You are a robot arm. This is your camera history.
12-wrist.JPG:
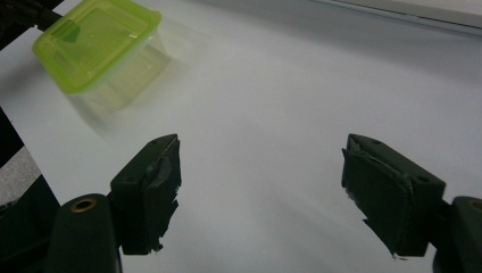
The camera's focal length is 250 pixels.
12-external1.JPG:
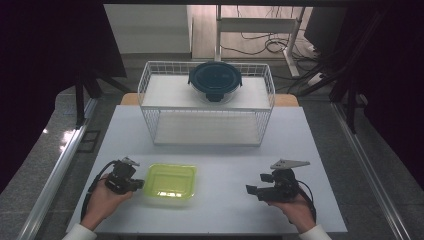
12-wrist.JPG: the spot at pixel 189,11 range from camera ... 307 mm
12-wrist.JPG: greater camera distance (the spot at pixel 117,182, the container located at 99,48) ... The container located at 99,48
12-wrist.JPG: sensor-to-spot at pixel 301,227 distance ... 158 mm
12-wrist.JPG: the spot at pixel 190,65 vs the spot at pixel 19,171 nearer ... The spot at pixel 190,65
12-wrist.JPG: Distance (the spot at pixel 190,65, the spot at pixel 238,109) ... 85 mm
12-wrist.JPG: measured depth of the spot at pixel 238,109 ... 216 mm
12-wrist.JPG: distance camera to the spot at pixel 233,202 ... 178 mm
